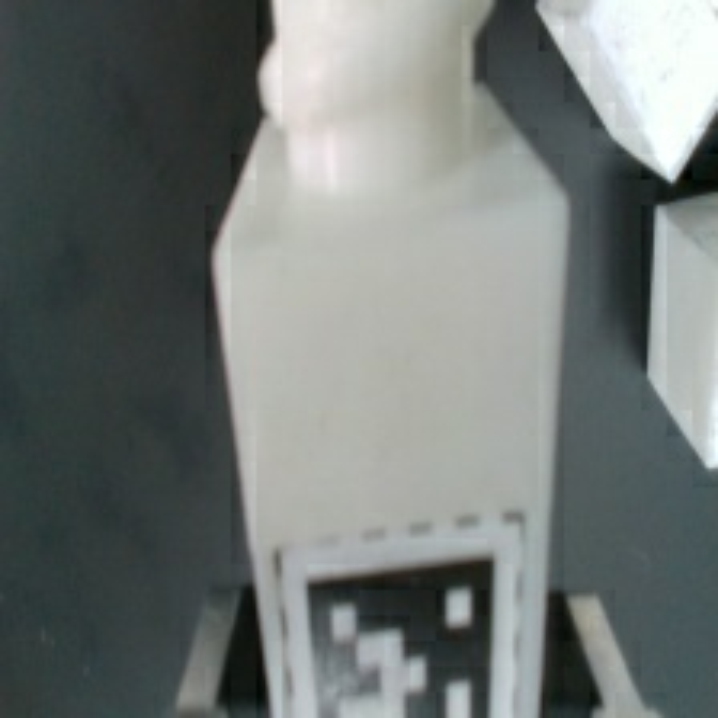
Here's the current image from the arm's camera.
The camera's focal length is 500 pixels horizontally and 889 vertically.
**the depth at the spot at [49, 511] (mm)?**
Roughly 163 mm.

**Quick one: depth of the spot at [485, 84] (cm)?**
Roughly 13.5 cm.

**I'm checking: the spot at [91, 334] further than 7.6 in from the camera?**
No.

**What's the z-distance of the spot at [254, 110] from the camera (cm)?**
Roughly 13.6 cm.

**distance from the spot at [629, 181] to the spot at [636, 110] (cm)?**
Roughly 3.7 cm.

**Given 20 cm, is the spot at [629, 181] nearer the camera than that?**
Yes.

